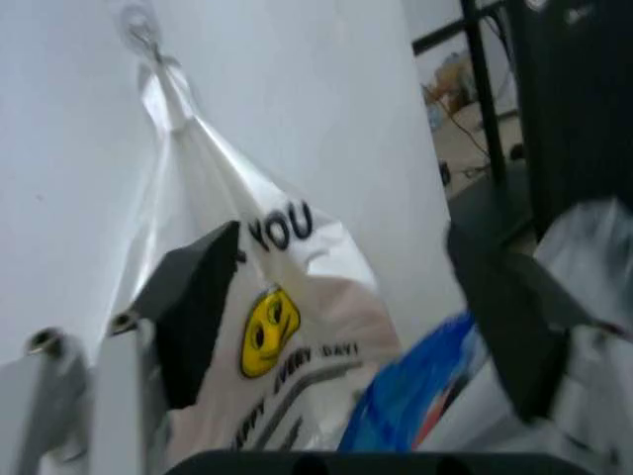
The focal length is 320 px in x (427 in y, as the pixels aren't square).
Operator: How far away from the viewer does point <605, 184> sit?
Robot: about 61.8 cm
Operator: I'd like the distance from the camera to point <241, 111>.
Robot: about 39.9 cm
Operator: How far off is point <91, 173> from whoever took this picture?
Robot: about 29.5 cm
Operator: Is point <297, 162> further away from the camera than point <93, 52>? (Y/N)
Robot: Y
Operator: Pick the farther one: point <378, 235> or point <138, 198>.
Robot: point <378, 235>
